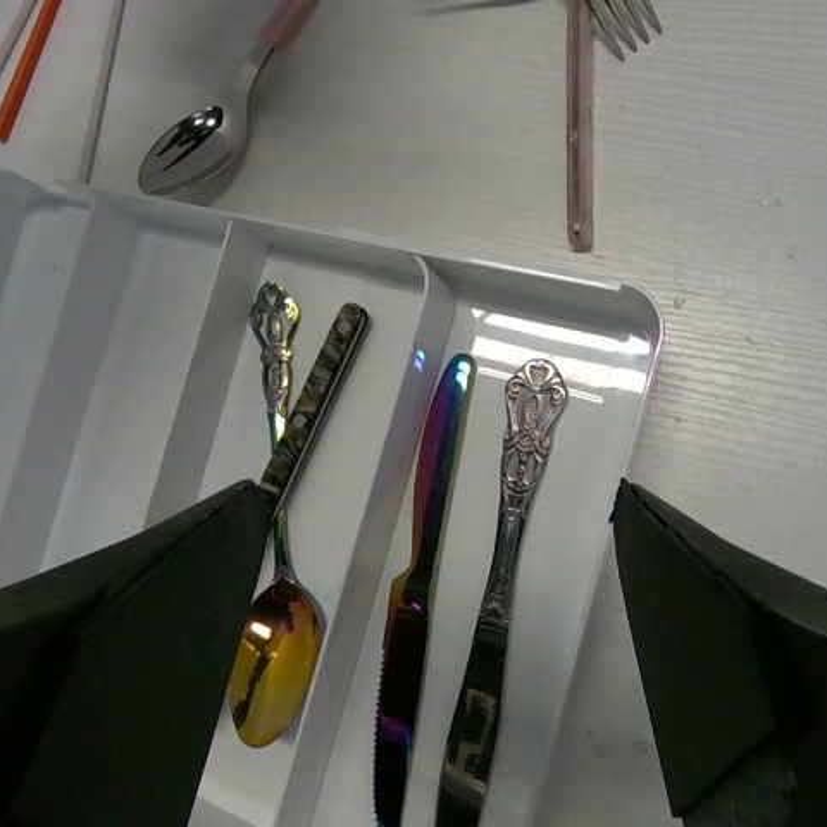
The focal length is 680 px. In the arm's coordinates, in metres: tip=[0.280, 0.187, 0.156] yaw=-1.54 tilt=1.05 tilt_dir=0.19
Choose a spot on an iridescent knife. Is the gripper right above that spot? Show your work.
Iridescent knife: at (435, 478)
Going straight down, the gripper lands at: (543, 509)
Gap right in the picture ≈ -0.047 m
Gap up in the picture ≈ 0.013 m
Picture right, in the arm's axes = (cos(yaw), sin(yaw)) = (cos(-1.54), sin(-1.54)) = (0.031, -1.000)
Picture up, in the arm's axes = (-sin(yaw), cos(yaw)) = (1.000, 0.031)
Move = gap right * picture right + gap up * picture up = -0.047 * (0.031, -1.000) + 0.013 * (1.000, 0.031) = (0.012, 0.047) m
New position = tip + move = (0.280, 0.187) + (0.012, 0.047) = (0.292, 0.234) m
Length of the move = sqrt(0.012^2 + 0.047^2) = 0.049 m
Lined up (within 0.02 m)? 0.049 >= 0.02, so no
